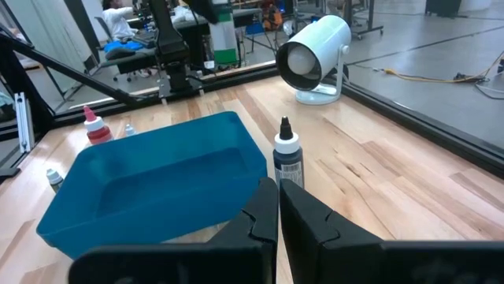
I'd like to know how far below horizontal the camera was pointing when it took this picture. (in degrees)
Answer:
32 degrees
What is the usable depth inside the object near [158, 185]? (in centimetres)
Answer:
6.7 cm
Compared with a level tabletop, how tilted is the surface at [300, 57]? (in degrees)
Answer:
88 degrees
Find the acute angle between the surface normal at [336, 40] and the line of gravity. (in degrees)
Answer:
56 degrees
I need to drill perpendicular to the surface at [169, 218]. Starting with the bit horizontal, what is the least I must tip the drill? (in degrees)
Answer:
6 degrees
